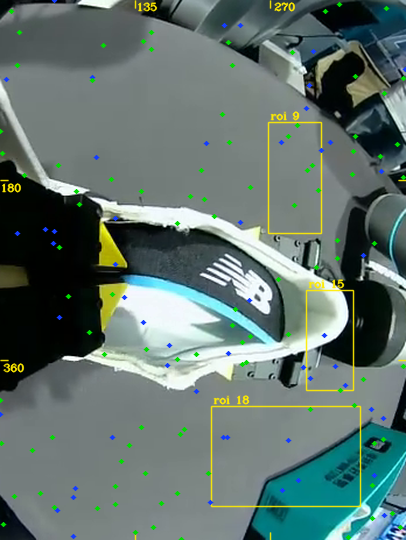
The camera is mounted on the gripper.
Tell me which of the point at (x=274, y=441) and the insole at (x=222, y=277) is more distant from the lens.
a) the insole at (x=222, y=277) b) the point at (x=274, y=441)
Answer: b
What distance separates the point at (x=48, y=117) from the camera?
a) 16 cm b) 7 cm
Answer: a
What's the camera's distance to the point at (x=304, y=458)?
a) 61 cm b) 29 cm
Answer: b
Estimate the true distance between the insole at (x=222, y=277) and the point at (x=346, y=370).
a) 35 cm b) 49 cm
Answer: a
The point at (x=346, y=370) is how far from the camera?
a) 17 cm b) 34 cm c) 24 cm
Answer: b
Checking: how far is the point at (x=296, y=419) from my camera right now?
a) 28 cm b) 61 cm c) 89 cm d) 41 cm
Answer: a
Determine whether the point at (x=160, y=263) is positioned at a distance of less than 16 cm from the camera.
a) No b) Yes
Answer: b
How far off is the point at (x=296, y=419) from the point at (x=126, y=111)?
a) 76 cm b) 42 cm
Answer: b
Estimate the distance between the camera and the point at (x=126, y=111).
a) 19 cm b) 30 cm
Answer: a
